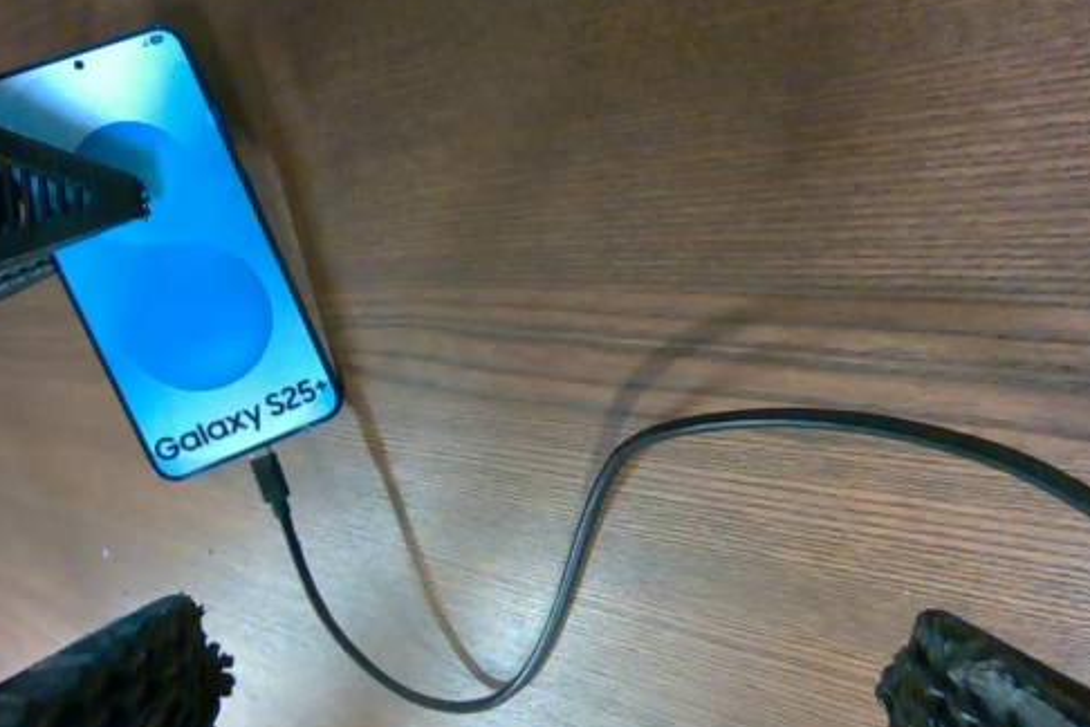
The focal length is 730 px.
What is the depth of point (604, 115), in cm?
20.0
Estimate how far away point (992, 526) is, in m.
0.17
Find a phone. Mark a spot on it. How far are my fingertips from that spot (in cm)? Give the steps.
Where the fingertips would meet: pixel (559, 640), depth ≈ 9.5 cm
Phone: pixel (187, 299), depth ≈ 27.1 cm
Ahead = object depth - fingertip depth = 27.1 - 9.5 = 17.6 cm
Right of the fingertips ≈ -13.9 cm
Down from the fingertips ≈ -6.2 cm
Total distance = sqrt(ahead^2 + right^2 + down^2) = sqrt(17.6^2 + (-13.9)^2 + (-6.2)^2) = 23.3 cm
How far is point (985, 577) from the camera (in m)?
0.17
